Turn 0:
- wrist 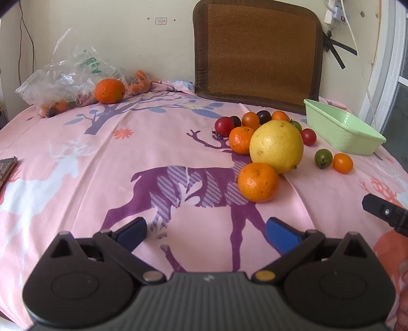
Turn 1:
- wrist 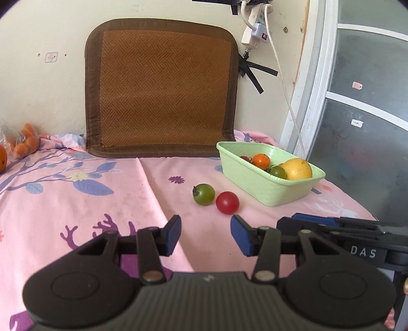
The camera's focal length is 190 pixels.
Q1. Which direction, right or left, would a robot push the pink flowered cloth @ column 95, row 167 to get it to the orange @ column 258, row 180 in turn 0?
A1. Right

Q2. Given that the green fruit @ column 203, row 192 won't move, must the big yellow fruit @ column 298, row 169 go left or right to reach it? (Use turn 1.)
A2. Left

